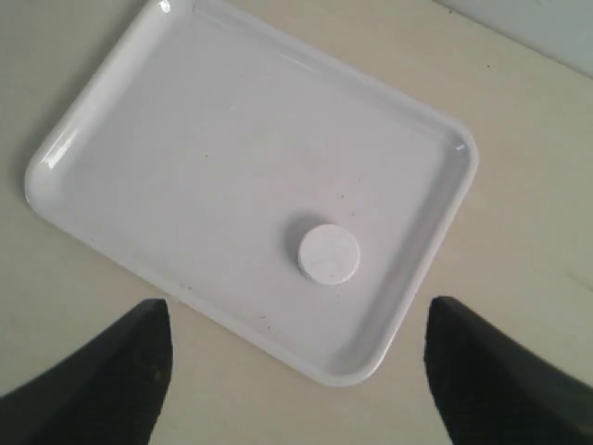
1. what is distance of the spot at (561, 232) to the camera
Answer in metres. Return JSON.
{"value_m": 0.310}
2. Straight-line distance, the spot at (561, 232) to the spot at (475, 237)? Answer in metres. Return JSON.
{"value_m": 0.057}
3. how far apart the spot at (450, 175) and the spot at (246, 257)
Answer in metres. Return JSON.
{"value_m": 0.149}
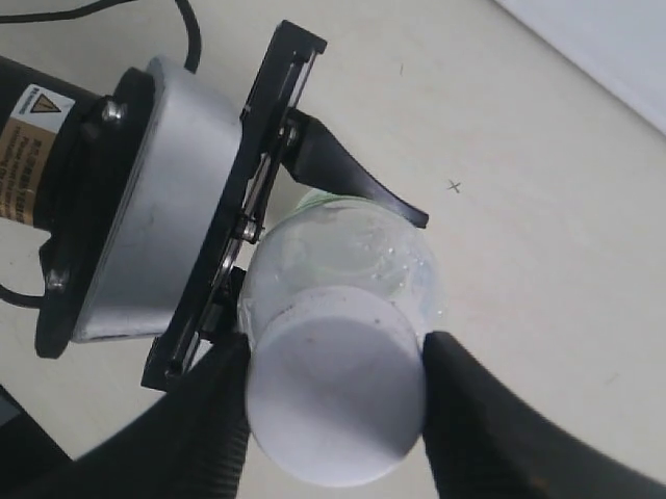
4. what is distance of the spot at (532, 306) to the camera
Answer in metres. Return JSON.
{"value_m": 0.325}
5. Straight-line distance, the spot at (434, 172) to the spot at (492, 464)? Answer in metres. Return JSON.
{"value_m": 0.269}
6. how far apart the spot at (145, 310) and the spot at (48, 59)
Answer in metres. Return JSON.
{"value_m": 0.304}
